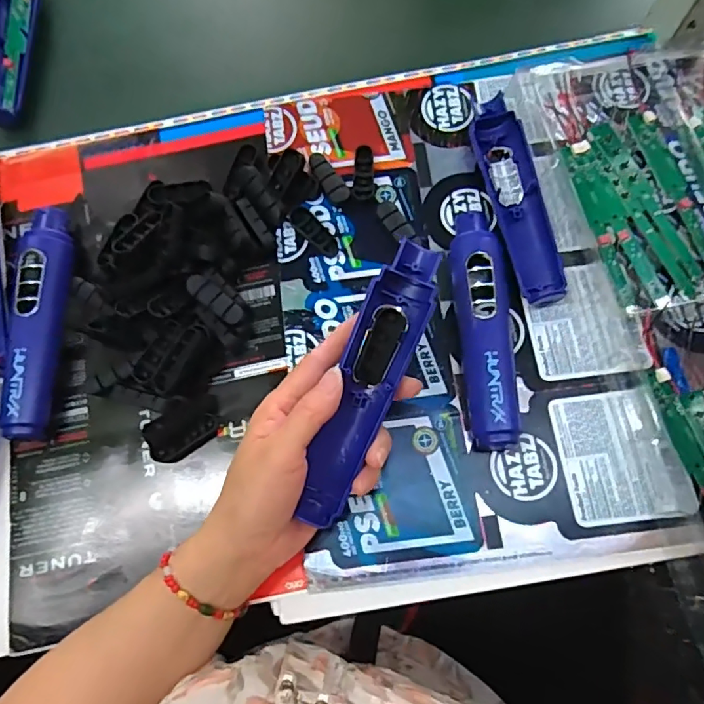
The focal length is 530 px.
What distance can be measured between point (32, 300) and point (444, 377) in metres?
0.302

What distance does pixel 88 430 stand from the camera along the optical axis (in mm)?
381

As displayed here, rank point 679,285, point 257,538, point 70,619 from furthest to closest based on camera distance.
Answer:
point 679,285, point 70,619, point 257,538

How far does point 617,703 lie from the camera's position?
1.628 ft

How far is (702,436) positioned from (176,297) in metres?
0.369

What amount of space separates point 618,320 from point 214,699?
340 millimetres

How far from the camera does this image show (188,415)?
36.5 centimetres

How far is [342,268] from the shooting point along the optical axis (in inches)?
15.76

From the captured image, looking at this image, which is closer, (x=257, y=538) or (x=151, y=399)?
(x=257, y=538)

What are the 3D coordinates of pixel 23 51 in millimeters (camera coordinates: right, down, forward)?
(-298, -272, 472)

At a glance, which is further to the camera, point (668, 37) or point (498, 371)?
point (668, 37)

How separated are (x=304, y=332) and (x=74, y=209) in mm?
215

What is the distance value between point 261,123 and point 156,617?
1.195 ft

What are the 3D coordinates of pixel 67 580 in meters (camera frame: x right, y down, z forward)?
(-0.187, 0.150, 0.347)

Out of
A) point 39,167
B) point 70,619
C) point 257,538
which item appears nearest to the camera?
point 257,538

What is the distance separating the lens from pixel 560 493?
34.4cm

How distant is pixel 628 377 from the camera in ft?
1.184

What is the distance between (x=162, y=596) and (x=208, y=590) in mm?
28

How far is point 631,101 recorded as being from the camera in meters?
0.428

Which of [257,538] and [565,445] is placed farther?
[565,445]

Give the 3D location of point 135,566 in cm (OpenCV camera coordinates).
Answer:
(-14.3, 14.1, 34.9)

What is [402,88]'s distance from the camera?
437 millimetres

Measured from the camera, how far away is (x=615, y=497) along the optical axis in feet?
1.117
